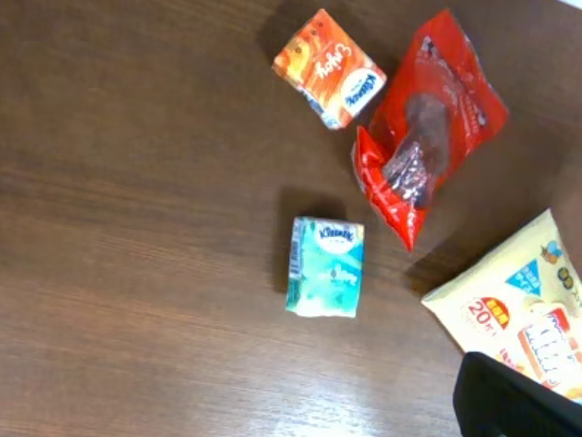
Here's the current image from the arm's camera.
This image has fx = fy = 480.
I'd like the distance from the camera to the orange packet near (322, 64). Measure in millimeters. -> around 350 mm
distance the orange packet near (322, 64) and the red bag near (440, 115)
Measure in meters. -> around 0.102 m
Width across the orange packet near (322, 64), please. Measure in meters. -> around 0.073 m
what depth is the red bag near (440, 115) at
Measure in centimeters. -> around 36.7 cm
